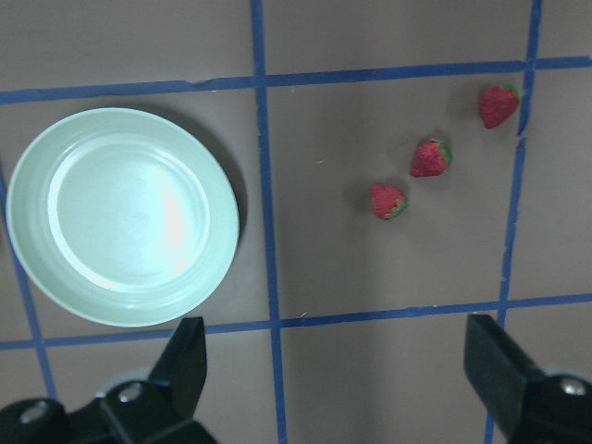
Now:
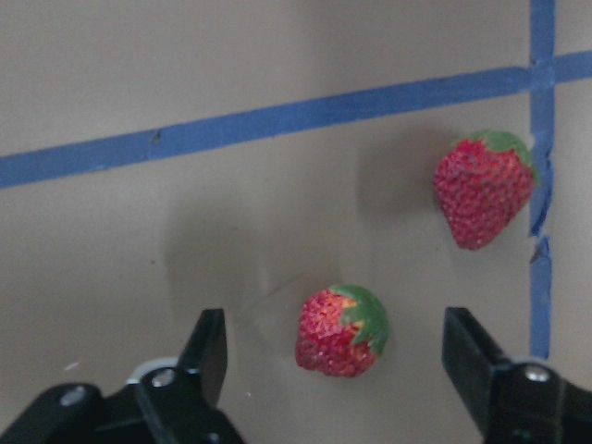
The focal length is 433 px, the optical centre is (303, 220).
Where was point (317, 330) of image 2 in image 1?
[426, 152]
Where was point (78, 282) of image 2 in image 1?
[333, 124]
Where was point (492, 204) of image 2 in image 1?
[500, 109]
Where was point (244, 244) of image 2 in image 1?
[398, 119]
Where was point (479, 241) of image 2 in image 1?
[493, 124]
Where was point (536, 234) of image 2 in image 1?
[520, 135]
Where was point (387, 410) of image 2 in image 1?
[442, 208]
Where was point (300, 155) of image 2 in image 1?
[427, 85]
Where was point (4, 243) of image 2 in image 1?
[311, 104]
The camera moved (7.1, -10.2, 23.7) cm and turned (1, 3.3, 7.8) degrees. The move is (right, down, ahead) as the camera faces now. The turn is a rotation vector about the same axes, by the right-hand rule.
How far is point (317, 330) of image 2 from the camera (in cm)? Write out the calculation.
Same point in image 1: (426, 152)
Lens distortion: small
With the camera's turn undone = (426, 152) rotated by (-1, -3.3, -7.8) degrees = (390, 146)
Shift in y = 146 - 330 = -184 px
Pixels from centre = 146 - 220 = -74 px
Depth = (focal length · move down - pixels from centre · move ahead) / shift = (433 · (-10.2) - (-74) · 23.7) / (-184) = (-4416.6 - (-1753.8)) / (-184) = -2662.8 / (-184) = 14.5 cm
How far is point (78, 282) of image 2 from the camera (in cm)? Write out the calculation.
Same point in image 1: (333, 124)
Lens distortion: small
With the camera's turn undone = (333, 124) rotated by (-1, -3.3, -7.8) degrees = (295, 131)
Shift in x = 295 - 78 = 217 px
Pixels from centre = 295 - 303 = -8 px
Depth = (focal length · move right - pixels from centre · move ahead) / shift = (433 · 7.1 - (-8) · 23.7) / 217 = (3074.3 - (-189.6)) / 217 = 3263.9 / 217 = 15.0 cm
